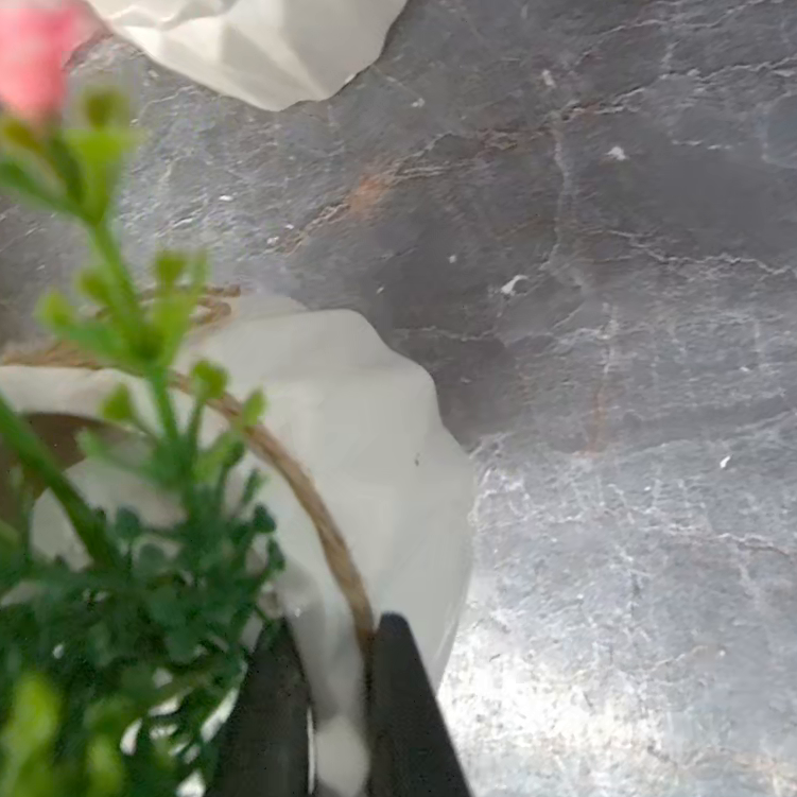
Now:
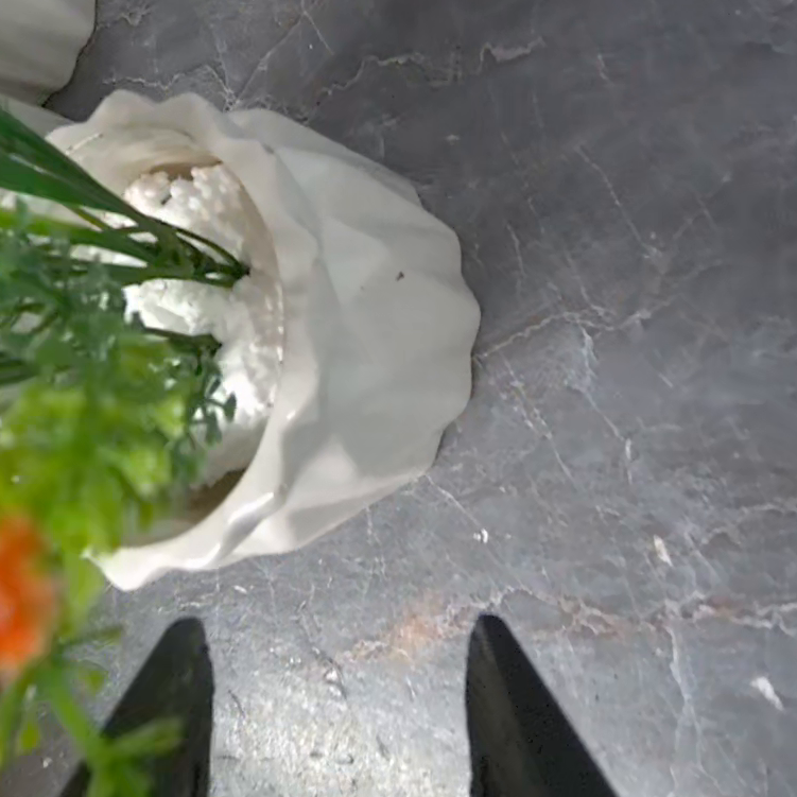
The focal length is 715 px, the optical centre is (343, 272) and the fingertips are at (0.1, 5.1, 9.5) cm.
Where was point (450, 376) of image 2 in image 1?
out of view
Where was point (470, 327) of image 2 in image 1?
out of view
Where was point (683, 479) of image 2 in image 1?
[562, 26]
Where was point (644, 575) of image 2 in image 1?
[537, 100]
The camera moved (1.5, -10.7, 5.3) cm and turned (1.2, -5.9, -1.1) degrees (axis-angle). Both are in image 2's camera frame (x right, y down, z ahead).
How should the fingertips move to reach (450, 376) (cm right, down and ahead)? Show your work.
In image 1: out of view, so can't triangulate
Depth ≈ 16.9 cm
Right of the camera ≈ 2.5 cm
Down from the camera ≈ 2.3 cm
Offset = (right, down, depth) - fingertips = (2.5, 2.3, 16.9) - (0.1, 5.1, 9.5) = (2.4, -2.8, 7.4) cm
Between the fingers? no
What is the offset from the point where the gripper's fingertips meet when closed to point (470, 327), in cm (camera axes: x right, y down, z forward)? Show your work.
In image 1: out of view, so can't triangulate
Depth ≈ 17.5 cm
Right of the camera = (x - centre x) · depth / focal length = (470 - 343) · 17.5 / 715 = 3.1 cm
Down from the camera = (y - centre y) · depth / focal length = (327 - 272) · 17.5 / 715 = 1.3 cm
Offset = (right, down, depth) - fingertips = (3.1, 1.3, 17.5) - (0.1, 5.1, 9.5) = (3.0, -3.8, 8.0) cm
Between the fingers? no
